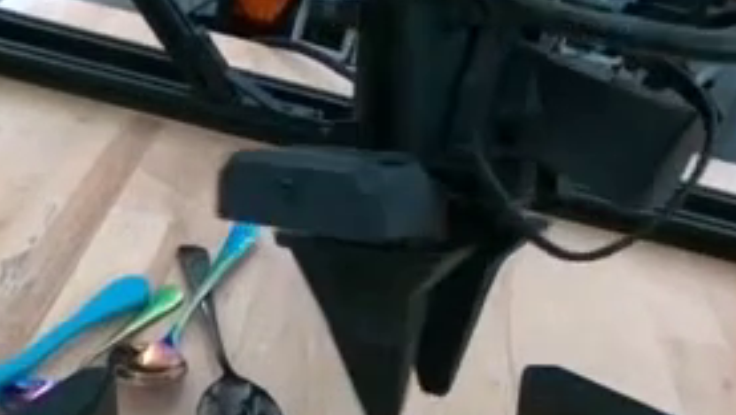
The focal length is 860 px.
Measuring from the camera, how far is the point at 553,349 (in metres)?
0.482

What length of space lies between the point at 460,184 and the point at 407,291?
3.8 cm

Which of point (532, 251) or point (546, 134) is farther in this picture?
point (532, 251)

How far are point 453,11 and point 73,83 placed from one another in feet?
1.299

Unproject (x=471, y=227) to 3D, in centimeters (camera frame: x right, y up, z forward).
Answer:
(3.2, -0.7, 29.0)

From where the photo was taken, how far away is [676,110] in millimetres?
264

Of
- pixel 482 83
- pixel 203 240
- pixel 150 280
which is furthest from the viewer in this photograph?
pixel 203 240

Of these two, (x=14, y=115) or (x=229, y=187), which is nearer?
(x=229, y=187)

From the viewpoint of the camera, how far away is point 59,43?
2.005 feet

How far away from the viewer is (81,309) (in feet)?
1.314

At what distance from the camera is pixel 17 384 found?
1.095 ft

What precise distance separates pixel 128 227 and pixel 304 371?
0.136 metres

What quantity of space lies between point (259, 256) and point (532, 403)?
38.4cm

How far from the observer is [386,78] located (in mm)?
274

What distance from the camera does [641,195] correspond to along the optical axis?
0.887 feet

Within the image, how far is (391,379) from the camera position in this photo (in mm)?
285

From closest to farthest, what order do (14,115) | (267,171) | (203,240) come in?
(267,171)
(203,240)
(14,115)

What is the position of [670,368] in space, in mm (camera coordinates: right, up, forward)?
(163, -89, 498)

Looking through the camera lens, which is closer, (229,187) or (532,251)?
(229,187)

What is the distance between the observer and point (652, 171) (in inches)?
10.54

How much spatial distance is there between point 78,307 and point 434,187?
8.74 inches

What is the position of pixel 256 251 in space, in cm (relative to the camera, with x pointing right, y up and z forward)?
(-6.4, -2.5, 48.6)
